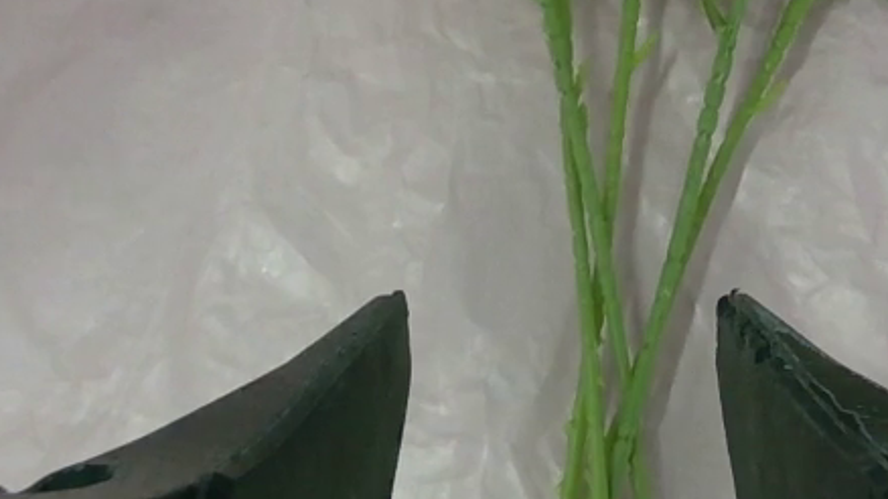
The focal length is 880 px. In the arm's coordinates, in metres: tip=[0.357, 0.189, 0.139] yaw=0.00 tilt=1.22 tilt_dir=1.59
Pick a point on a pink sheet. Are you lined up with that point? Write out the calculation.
Pink sheet: pixel (183, 61)
Where the gripper would land if it went straight down: (581, 393)
Error right in the image ~ -0.141 m
Error up in the image ~ 0.118 m
Image right, in the arm's axes = (cos(yaw), sin(yaw)) = (cos(0.00), sin(0.00)) = (1.000, 0.000)
Image up, in the arm's axes = (-sin(yaw), cos(yaw)) = (0.000, 1.000)
Move = error right * image right + error up * image up = -0.141 * (1.000, 0.000) + 0.118 * (0.000, 1.000) = (-0.141, 0.118) m
Goal = tip + move = (0.357, 0.189) + (-0.141, 0.118) = (0.216, 0.307) m
Length of the move = sqrt((-0.141)**2 + 0.118**2) = 0.184 m
Lined up (within 0.02 m)? 0.184 >= 0.02, so no
